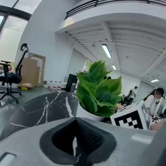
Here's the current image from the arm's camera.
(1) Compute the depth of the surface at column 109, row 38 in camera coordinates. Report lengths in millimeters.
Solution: 1881 mm.
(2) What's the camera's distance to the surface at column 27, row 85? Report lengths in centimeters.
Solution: 158.7 cm.
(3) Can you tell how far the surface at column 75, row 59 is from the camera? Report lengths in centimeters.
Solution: 375.2 cm.
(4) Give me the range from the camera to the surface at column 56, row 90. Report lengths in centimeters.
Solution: 287.9 cm.
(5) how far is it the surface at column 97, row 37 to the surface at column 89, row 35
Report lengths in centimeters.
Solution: 34.0 cm.
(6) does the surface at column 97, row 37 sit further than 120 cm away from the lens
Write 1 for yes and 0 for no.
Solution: 1
